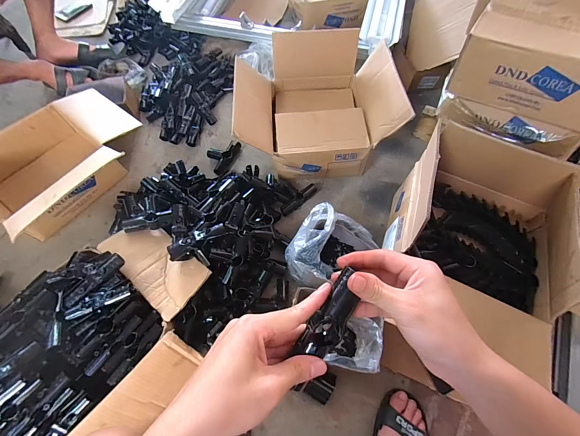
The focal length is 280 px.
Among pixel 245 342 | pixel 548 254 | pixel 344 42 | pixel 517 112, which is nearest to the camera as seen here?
pixel 245 342

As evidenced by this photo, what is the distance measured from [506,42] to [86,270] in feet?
3.314

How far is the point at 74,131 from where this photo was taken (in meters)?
0.976

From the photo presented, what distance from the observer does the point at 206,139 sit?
1.007 meters

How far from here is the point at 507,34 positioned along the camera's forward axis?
588 millimetres

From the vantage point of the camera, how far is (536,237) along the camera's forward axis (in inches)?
27.05

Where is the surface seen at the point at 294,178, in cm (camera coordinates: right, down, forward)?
(1.6, -12.8, 91.8)

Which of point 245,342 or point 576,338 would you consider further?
point 576,338

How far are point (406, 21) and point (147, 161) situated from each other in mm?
1149

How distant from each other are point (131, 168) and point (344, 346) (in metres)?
0.850

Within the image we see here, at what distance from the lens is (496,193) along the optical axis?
0.715 meters

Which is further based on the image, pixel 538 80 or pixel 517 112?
pixel 517 112

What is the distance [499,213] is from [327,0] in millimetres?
1067

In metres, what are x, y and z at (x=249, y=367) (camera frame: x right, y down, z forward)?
(-0.033, 0.121, 0.231)

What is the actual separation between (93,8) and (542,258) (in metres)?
2.037

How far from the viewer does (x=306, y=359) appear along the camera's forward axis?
10.46 inches

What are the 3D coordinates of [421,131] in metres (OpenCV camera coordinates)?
(0.407, -0.268, 0.879)

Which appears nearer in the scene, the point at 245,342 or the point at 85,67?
the point at 245,342

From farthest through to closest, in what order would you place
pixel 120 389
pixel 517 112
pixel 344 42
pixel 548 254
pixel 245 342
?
pixel 344 42 → pixel 517 112 → pixel 548 254 → pixel 120 389 → pixel 245 342

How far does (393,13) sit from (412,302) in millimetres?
1116

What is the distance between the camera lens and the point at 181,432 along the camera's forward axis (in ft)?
0.669

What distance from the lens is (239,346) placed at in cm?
23.7

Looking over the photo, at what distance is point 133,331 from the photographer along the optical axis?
578 mm
